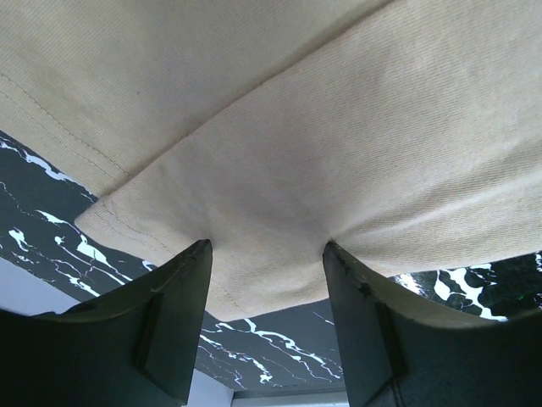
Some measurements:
Question: distance camera the spot at pixel (434,35)
(Unit: mm)
Answer: 86 mm

Question: distance camera the spot at pixel (201,234)
(Unit: mm)
Answer: 160 mm

Question: distance camera the spot at pixel (147,287)
(Unit: mm)
Answer: 89 mm

Question: distance camera the spot at pixel (324,386)
(Unit: mm)
Answer: 267 mm

Question: distance camera the spot at pixel (355,104)
(Unit: mm)
Answer: 104 mm

Question: distance camera the spot at pixel (96,180)
(Unit: mm)
Answer: 148 mm

Question: Give me the depth of the spot at pixel (40,91). (Unit: mm)
Answer: 122 mm

Question: How far is the spot at pixel (434,35) away from the spot at pixel (201,234)? (Unit: mm)
Answer: 122 mm

